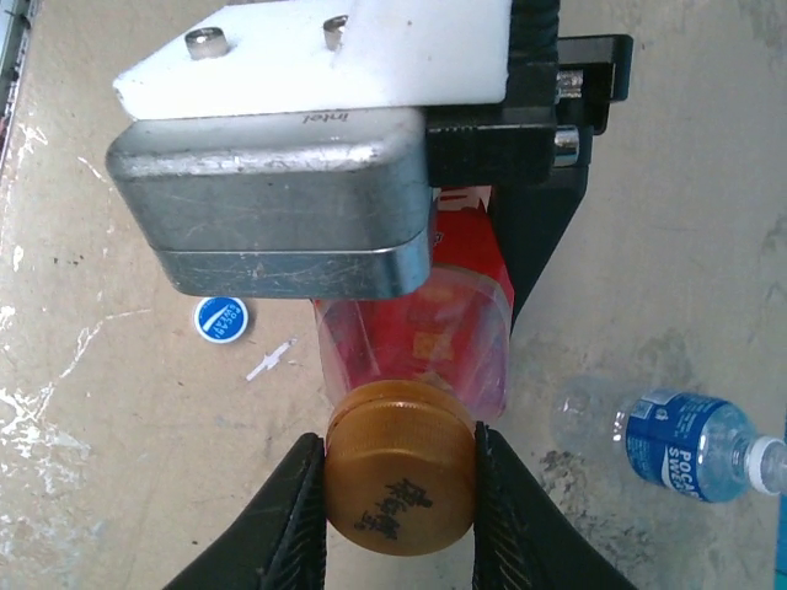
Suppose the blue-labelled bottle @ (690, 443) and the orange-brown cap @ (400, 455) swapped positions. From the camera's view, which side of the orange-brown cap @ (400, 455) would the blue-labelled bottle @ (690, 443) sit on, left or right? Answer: Left.
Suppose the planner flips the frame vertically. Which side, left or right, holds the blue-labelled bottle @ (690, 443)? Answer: Right.
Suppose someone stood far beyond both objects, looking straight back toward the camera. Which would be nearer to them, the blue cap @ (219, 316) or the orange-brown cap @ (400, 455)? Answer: The blue cap.
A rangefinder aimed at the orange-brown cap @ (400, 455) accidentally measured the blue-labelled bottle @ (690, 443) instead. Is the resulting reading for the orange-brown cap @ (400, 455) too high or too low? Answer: Too high.
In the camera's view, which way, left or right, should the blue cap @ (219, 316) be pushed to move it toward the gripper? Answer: Right.
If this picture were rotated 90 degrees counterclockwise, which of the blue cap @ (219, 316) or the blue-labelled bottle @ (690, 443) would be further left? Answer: The blue cap.
